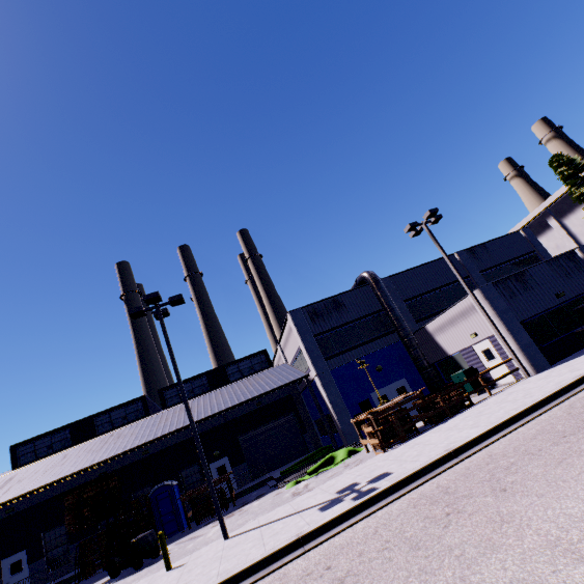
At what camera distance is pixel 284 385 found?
23502 mm

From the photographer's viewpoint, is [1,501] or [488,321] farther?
[1,501]

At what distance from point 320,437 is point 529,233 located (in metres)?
27.0

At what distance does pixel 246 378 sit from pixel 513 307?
20838 mm

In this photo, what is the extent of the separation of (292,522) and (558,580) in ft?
26.4

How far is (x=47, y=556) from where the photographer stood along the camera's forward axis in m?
22.5

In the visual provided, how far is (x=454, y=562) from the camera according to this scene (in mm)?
4925

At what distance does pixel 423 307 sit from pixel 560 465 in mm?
20958

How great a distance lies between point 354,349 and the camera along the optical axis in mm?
24160

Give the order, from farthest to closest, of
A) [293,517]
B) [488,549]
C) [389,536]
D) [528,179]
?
[528,179]
[293,517]
[389,536]
[488,549]

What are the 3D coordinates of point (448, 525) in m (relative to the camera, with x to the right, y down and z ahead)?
(2.92, 4.37, 6.12)

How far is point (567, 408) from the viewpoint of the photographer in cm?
973

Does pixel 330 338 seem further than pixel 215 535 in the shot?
Yes

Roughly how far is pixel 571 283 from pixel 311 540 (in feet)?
66.1

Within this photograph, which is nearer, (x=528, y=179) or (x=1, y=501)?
(x=1, y=501)

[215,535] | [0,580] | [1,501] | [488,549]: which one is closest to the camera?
[488,549]

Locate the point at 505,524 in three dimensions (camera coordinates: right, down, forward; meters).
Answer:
(3.46, 3.78, 5.31)

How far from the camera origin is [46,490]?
2401cm

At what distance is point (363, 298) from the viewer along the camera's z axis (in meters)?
26.1

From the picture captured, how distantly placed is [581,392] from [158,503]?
21997 millimetres

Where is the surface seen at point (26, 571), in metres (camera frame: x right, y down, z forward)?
(-17.83, 18.80, 22.02)

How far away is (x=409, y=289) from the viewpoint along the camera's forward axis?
88.6ft

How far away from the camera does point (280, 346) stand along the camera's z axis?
31543 millimetres
